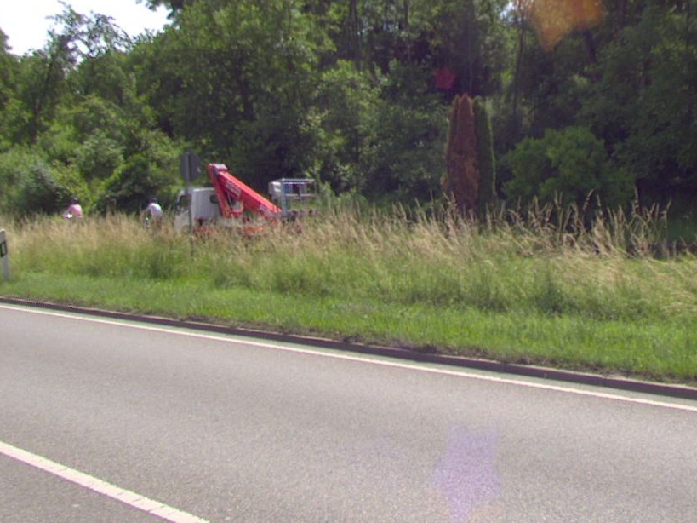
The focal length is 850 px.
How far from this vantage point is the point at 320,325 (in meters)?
9.73

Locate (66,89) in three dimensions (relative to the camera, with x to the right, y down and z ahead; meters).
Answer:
(-21.61, -13.00, 66.58)

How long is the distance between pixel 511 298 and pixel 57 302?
738 cm

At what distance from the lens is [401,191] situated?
115 ft

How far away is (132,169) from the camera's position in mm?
39375

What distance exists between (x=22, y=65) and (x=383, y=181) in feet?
160

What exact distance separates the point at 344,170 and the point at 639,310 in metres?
31.1

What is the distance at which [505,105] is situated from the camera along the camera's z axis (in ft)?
144

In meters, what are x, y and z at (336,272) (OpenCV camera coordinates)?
(-0.16, 0.14, 12.18)

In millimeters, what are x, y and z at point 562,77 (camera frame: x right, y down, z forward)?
(10516, -8746, 40458)

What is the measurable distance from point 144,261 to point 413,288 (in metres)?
7.06

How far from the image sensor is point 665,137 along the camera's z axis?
29.3 metres

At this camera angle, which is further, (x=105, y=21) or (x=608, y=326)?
(x=105, y=21)

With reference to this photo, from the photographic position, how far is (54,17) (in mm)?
66598

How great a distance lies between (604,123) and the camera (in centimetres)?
3402

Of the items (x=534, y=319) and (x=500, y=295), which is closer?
(x=534, y=319)

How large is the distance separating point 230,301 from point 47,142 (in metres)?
52.6

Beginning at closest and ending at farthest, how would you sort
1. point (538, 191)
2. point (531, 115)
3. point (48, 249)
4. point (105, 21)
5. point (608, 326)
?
point (608, 326) → point (48, 249) → point (538, 191) → point (531, 115) → point (105, 21)

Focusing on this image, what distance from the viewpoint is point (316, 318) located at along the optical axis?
10178 millimetres

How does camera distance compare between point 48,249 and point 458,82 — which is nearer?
point 48,249

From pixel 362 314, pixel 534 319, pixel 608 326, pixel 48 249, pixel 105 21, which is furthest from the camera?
pixel 105 21

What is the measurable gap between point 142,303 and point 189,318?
1.40 meters

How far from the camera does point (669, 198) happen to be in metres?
32.1
